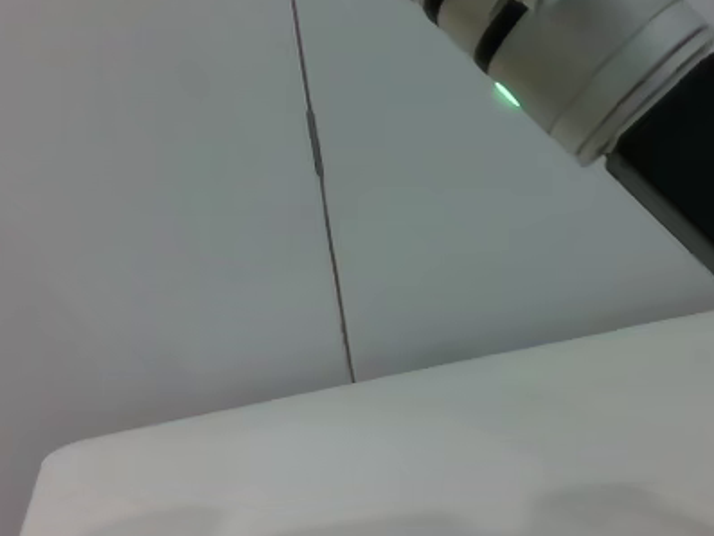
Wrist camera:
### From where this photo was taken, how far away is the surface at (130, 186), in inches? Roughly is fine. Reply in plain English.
31 inches or so.

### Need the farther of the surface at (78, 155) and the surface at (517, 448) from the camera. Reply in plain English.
the surface at (78, 155)

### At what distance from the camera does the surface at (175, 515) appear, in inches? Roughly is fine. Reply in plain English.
24 inches from the camera.

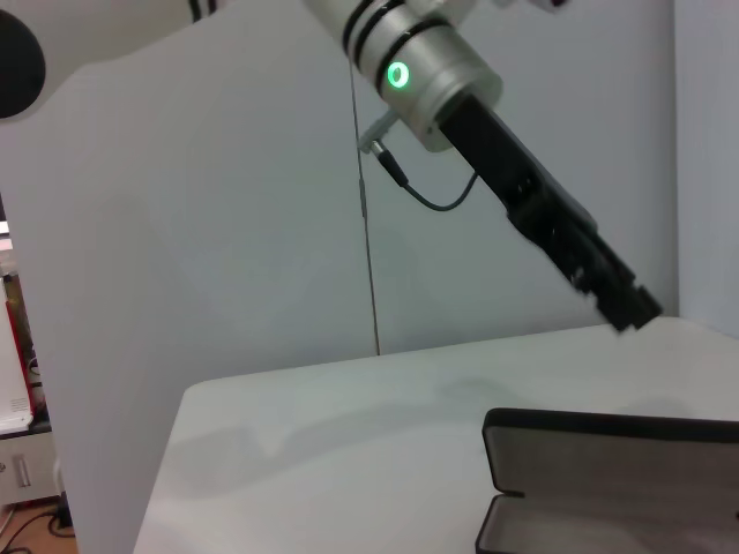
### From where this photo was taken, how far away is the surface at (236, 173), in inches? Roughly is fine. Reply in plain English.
30 inches or so.

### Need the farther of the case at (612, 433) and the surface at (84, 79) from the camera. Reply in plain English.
the surface at (84, 79)

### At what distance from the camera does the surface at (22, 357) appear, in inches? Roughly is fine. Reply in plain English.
81 inches from the camera.

